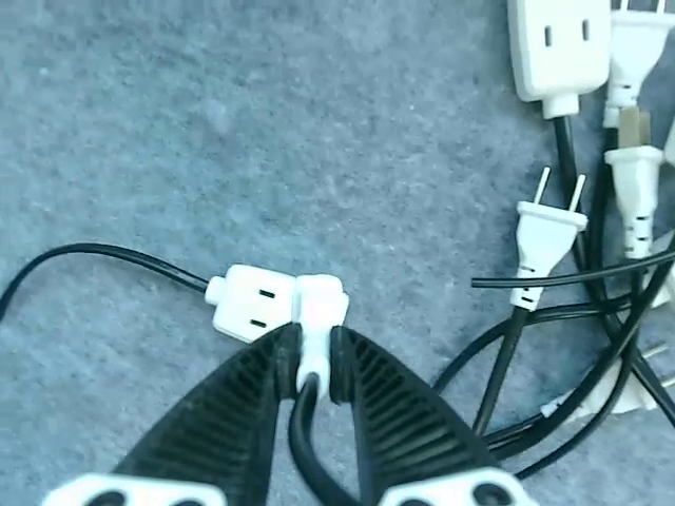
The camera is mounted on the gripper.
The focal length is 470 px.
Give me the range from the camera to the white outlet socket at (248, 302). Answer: About 18.3 centimetres from the camera.
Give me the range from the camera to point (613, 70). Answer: About 16.6 centimetres from the camera.
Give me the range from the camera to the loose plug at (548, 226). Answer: About 17.2 centimetres from the camera.
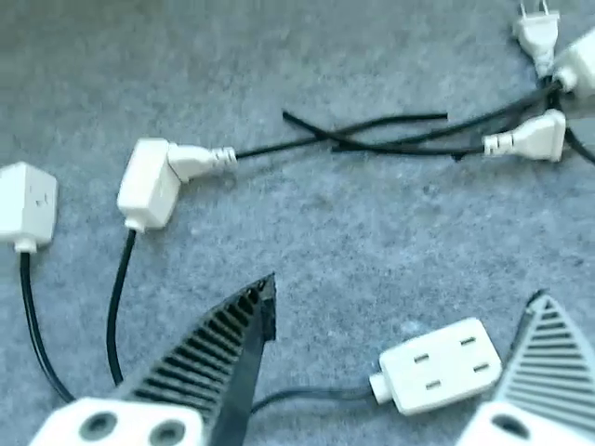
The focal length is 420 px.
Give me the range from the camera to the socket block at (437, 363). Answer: About 18.1 centimetres from the camera.
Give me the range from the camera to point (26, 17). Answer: About 30.8 centimetres from the camera.
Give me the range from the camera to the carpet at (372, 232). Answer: About 21.7 centimetres from the camera.
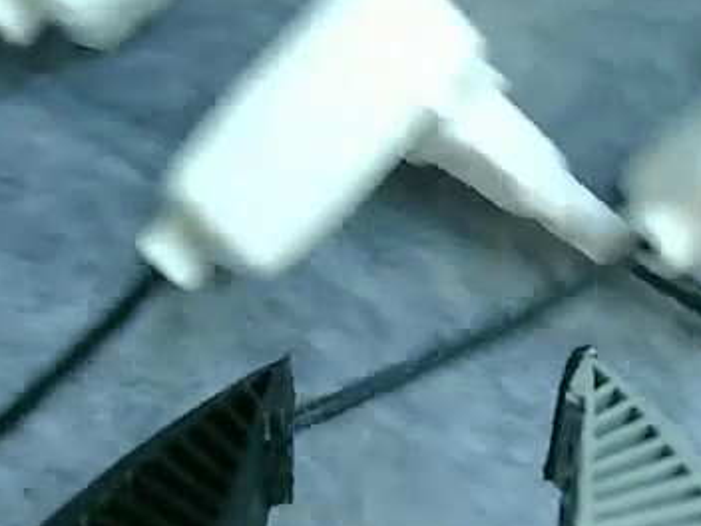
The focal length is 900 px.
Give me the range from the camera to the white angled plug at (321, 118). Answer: About 12.6 centimetres from the camera.
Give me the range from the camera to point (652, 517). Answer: About 9.4 centimetres from the camera.
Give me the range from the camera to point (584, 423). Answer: About 10.9 centimetres from the camera.
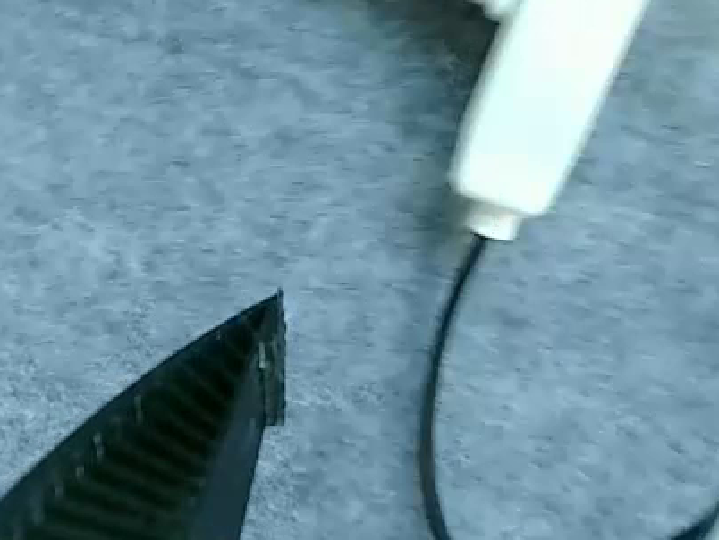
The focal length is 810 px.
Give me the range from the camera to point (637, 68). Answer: About 16.9 centimetres from the camera.
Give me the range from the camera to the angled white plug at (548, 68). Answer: About 14.3 centimetres from the camera.
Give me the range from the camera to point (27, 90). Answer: About 18.2 centimetres from the camera.
